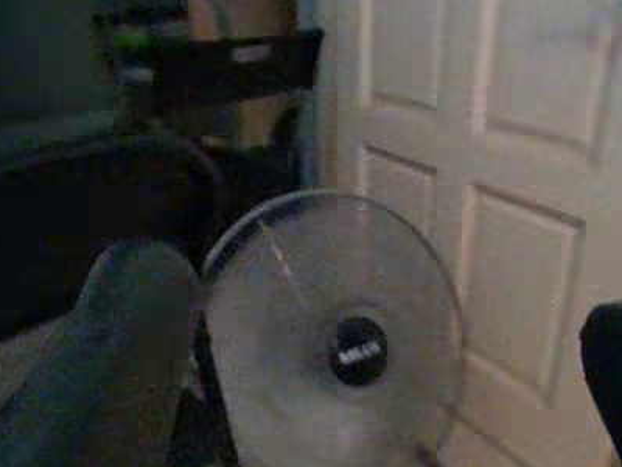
(1) How far back from the lens is the spot at <531, 220>? Answer in a sentence.
Solution: In camera coordinates, the spot at <531, 220> has a depth of 0.937m.
(2) What distance is the white panelled door @ <526, 151> from the camera at? Answer in a sentence.
Solution: From the look of it, the white panelled door @ <526, 151> is 0.917m from the camera.
(3) How far back from the lens is the floor fan @ <335, 355>? Tell me briefly.
Solution: The depth of the floor fan @ <335, 355> is 0.793m.
(4) distance camera the spot at <290, 455>
Tell me briefly.
Solution: From the lens, the spot at <290, 455> is about 0.773m away.
(5) What's the distance to the spot at <89, 416> from the camera position? Answer in a sentence.
Solution: Seen from the camera, the spot at <89, 416> lies at a depth of 0.065m.
(6) How much farther off is the spot at <336, 103> than the spot at <471, 159>? Answer in a sentence.
Solution: In this image, the spot at <336, 103> is behind the spot at <471, 159> by roughly 0.268m.
(7) depth of the spot at <206, 408>
Tell me briefly.
Solution: From the lens, the spot at <206, 408> is about 0.681m away.
